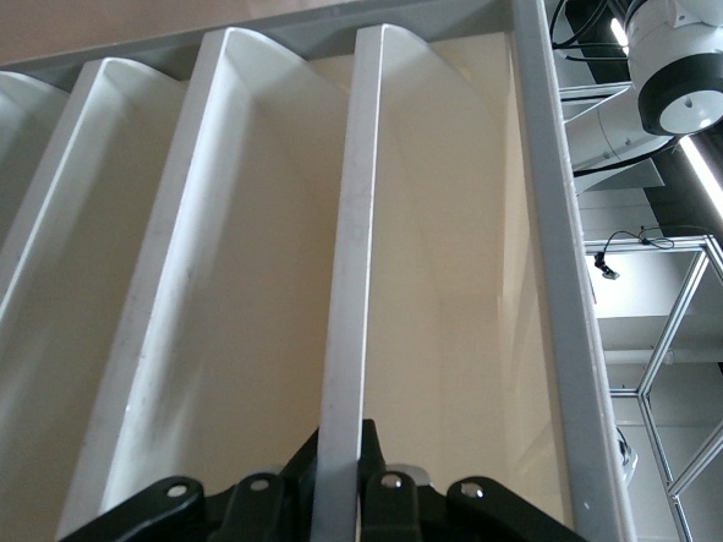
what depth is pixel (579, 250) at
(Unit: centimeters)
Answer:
13.7 cm
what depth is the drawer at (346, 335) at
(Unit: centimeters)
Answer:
14.0 cm
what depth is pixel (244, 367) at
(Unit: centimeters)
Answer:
19.8 cm
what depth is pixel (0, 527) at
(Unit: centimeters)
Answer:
16.8 cm
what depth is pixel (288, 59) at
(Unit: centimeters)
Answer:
21.7 cm
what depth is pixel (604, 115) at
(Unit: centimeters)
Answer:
61.0 cm
